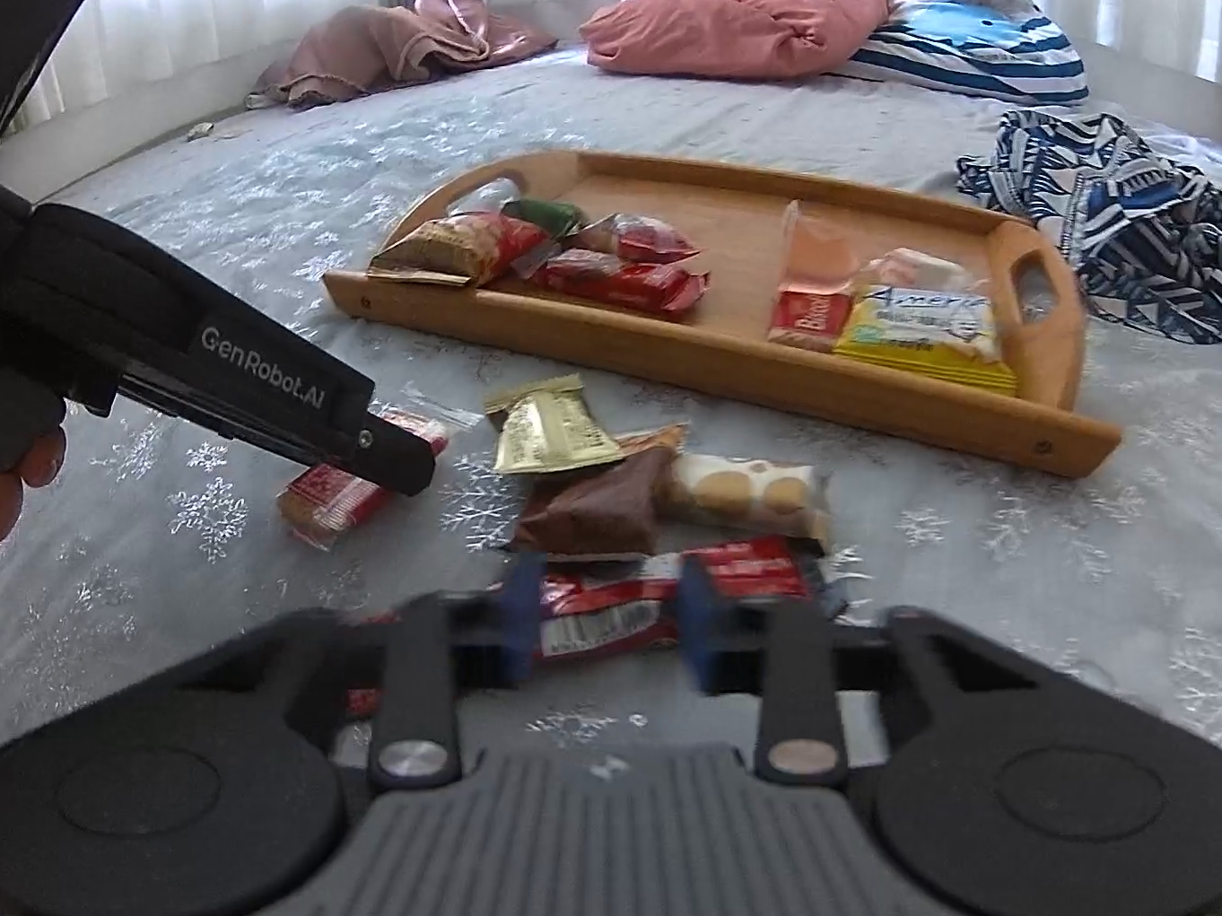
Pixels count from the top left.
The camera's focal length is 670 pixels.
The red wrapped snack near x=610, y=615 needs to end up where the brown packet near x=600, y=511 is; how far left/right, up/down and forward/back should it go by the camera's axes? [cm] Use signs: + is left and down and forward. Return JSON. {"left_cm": 0.3, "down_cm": -2.5, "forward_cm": 1.0}
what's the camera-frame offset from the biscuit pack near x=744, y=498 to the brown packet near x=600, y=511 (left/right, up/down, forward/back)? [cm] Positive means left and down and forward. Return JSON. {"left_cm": 4.3, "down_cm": 0.0, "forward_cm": -2.2}
